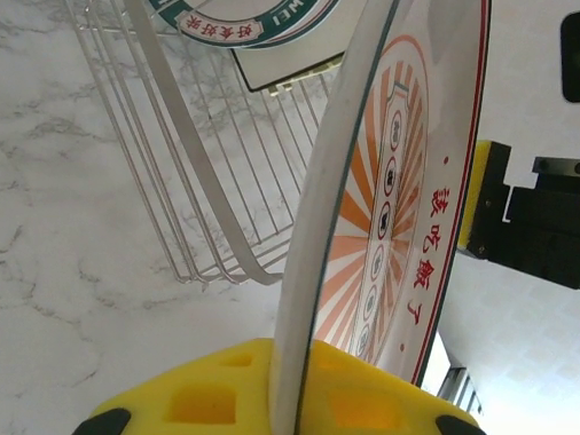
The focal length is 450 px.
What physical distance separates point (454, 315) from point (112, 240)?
2.045 feet

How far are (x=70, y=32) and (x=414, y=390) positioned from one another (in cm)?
36.0

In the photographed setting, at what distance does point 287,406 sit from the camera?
6.0cm

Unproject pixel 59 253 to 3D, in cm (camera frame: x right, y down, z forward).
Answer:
(-14.7, 2.3, 28.1)

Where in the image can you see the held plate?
(396,181)

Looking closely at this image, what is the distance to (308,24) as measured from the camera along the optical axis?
39.9cm

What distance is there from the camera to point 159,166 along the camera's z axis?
366 mm

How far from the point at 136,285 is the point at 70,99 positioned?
142 millimetres

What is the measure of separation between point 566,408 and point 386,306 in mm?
740

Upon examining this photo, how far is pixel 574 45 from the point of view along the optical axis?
0.694 feet

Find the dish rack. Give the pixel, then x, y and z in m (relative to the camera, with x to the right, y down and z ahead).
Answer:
[179,171], at (-0.091, -0.038, 0.369)

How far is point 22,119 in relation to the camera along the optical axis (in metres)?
0.285

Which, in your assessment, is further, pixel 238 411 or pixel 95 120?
pixel 95 120

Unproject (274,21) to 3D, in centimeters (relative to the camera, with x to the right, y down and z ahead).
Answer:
(-1.3, -16.5, 37.8)

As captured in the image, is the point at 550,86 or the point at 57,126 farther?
the point at 550,86

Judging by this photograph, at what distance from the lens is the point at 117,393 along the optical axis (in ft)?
0.936

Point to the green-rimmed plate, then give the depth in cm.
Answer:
[259,4], 38.3 cm

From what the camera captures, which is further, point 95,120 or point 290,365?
point 95,120

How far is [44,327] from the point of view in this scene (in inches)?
10.29

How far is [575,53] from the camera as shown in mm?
212
